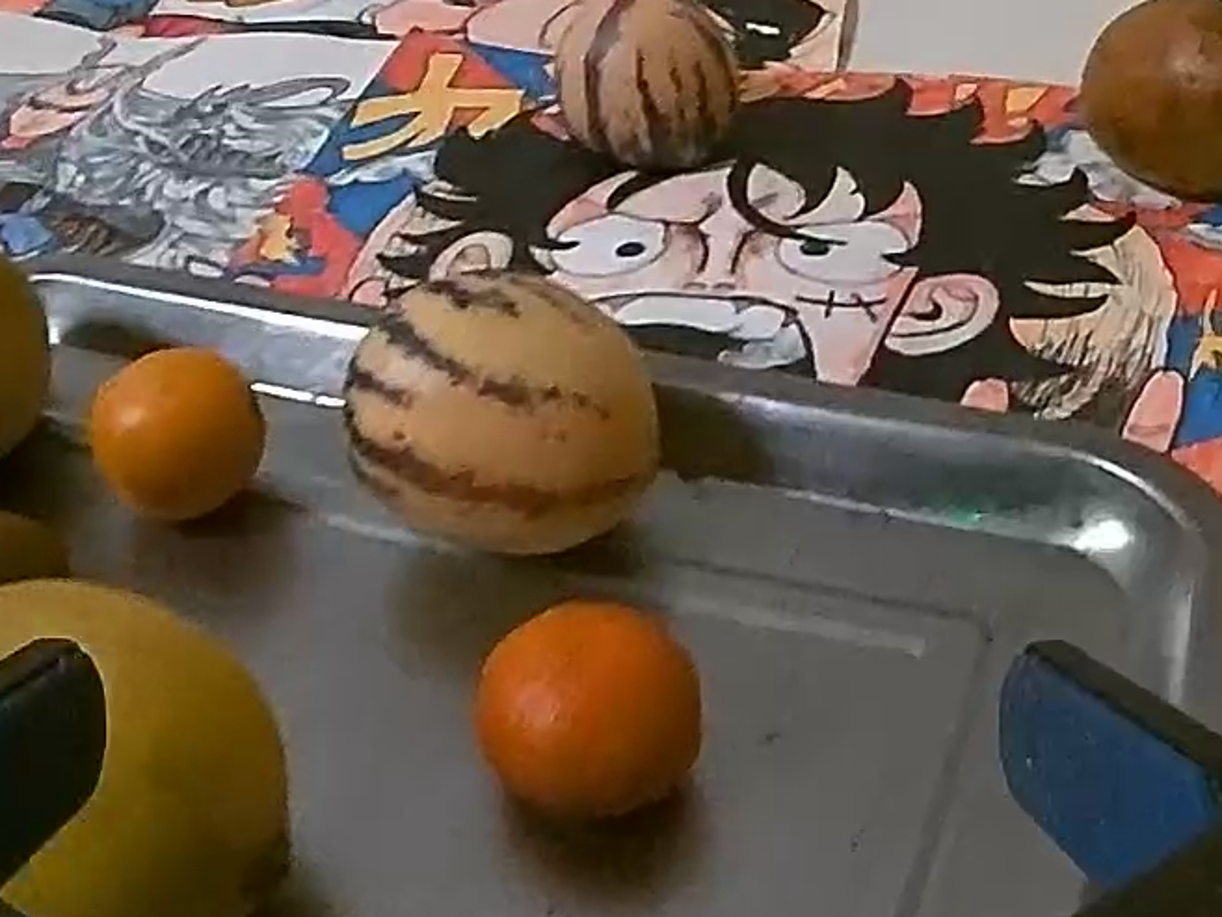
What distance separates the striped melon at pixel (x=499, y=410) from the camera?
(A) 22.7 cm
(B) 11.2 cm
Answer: A
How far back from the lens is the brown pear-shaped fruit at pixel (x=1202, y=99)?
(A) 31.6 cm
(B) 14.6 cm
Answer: A
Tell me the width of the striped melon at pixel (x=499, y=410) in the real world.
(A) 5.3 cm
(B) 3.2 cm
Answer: A
